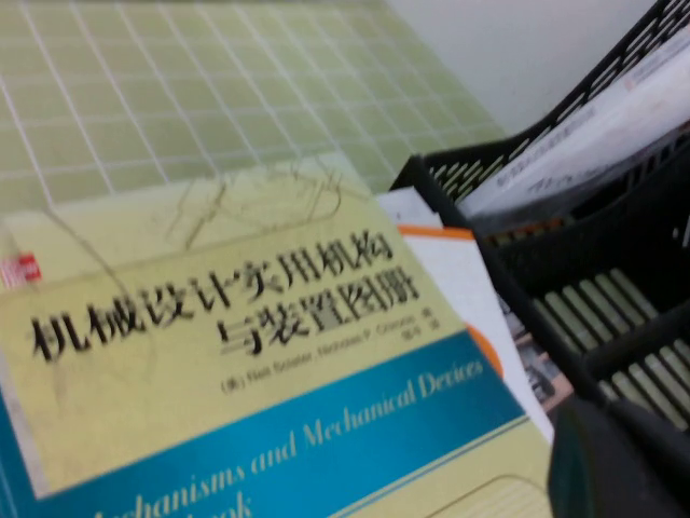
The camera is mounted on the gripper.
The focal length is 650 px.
The point at 196,131 sits fifty-three centimetres from the camera.
The z-distance from the camera to the point at 688,351 is fifty-four centimetres.
Of the two, the point at 644,450 and the point at 492,257, the one nearest the camera is the point at 644,450.
In camera coordinates, the point at 464,229 has a depth of forty-one centimetres.
The point at 553,471 has a depth from the camera of twelve centimetres.
In camera coordinates, the point at 406,110 has a depth of sixty-five centimetres.
The point at 406,110 and the point at 644,450 are fifty-eight centimetres apart.
